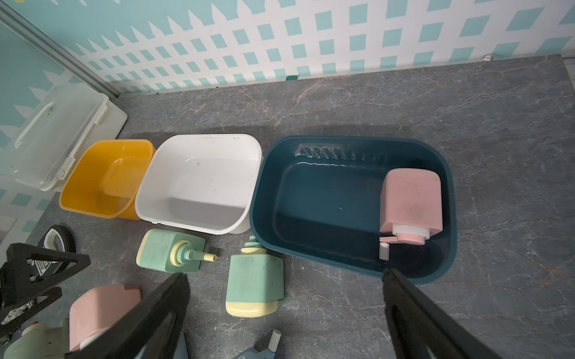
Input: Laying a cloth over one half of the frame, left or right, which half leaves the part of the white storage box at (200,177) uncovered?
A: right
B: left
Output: A
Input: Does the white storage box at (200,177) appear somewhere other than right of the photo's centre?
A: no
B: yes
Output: B
